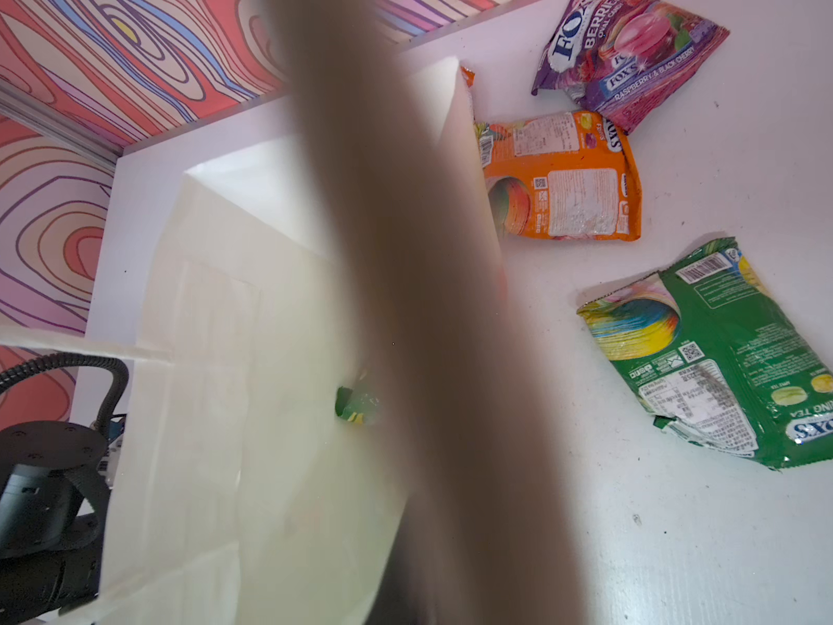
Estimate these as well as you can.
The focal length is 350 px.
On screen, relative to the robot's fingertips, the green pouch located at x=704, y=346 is higher.
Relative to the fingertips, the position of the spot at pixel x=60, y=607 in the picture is lower.
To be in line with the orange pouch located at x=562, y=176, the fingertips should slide 0.133 meters to the right.
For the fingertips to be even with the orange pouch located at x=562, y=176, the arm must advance 0.279 meters.
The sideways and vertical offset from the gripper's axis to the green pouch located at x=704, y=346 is 0.213 meters to the right and 0.052 meters down.
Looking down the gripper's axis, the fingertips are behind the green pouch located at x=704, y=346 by 0.158 meters.
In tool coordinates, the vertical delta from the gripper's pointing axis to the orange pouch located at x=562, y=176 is 0.046 meters up.
